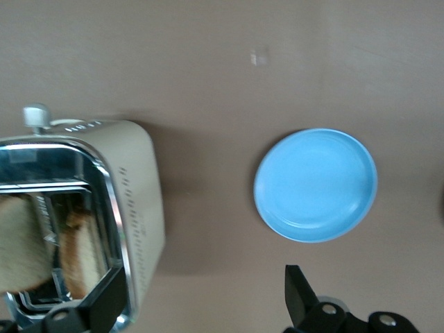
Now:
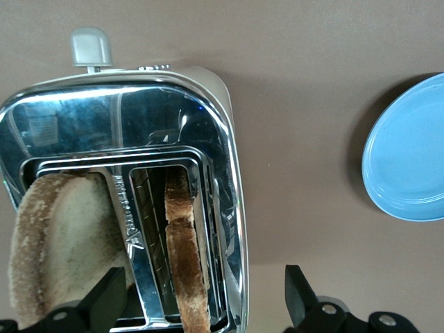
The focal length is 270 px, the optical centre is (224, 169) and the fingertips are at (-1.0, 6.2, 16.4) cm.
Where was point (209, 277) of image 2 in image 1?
[98, 266]
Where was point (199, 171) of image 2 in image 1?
[92, 197]
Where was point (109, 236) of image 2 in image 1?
[35, 236]
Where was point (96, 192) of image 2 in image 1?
[27, 207]
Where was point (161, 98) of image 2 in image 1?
[65, 153]
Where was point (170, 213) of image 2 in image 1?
[72, 221]
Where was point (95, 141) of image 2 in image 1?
[24, 176]
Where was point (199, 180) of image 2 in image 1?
[92, 202]
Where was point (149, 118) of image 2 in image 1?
[57, 164]
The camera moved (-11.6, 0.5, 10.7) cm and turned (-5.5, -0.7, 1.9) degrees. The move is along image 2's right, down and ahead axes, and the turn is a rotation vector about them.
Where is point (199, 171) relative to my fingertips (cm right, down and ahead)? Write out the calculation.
In image 1: (92, 197)
Lens distortion: small
Corrected for the turn = (92, 197) rotated by (5.5, 0.7, -1.9) degrees = (97, 175)
Shift in x = 97 - 199 = -102 px
Pixels from centre = 97 - 224 = -127 px
Depth = (focal length × move right - pixels from centre × move ahead) / shift = (270 × (-11.6) - (-127) × 10.7) / (-102) = (-3132 - (-1358.9)) / (-102) = -1773.1 / (-102) = 17.4 cm
Right of the camera = (x - centre x) × depth / focal length = (199 - 224) × 17.4 / 270 = -1.6 cm
Down from the camera = (y - centre y) × depth / focal length = (171 - 169) × 17.4 / 270 = 0.1 cm
From the fingertips = (right, down, depth) - fingertips = (-1.6, 0.1, 17.4) - (-1.0, 6.2, 16.4) = (-0.6, -6.1, 1.0) cm
Is that point where the fingertips would close? no
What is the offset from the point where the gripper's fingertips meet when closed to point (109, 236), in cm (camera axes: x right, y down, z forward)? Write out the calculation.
In image 1: (35, 236)
Lens distortion: small
Corrected for the turn = (35, 236) rotated by (5.5, 0.7, -1.9) degrees = (45, 215)
Shift in x = 45 - 109 = -64 px
Pixels from centre = 45 - 224 = -179 px
Depth = (focal length × move right - pixels from centre × move ahead) / shift = (270 × (-11.6) - (-179) × 10.7) / (-64) = (-3132 - (-1915.3)) / (-64) = -1216.7 / (-64) = 19.0 cm
Right of the camera = (x - centre x) × depth / focal length = (109 - 224) × 19.0 / 270 = -8.1 cm
Down from the camera = (y - centre y) × depth / focal length = (236 - 169) × 19.0 / 270 = 4.7 cm
From the fingertips = (right, down, depth) - fingertips = (-8.1, 4.7, 19.0) - (-1.0, 6.2, 16.4) = (-7.1, -1.5, 2.6) cm
Is that point where the fingertips would close? no
